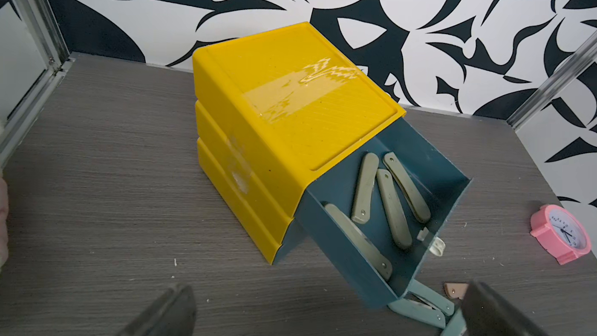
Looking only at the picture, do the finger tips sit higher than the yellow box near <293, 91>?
No

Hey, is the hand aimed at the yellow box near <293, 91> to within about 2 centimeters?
No

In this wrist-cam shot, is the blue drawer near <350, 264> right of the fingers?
Yes

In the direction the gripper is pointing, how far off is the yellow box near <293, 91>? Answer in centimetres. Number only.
25.7

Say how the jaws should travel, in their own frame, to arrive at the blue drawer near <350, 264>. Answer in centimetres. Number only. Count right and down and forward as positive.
2.5, 13.5, 13.0

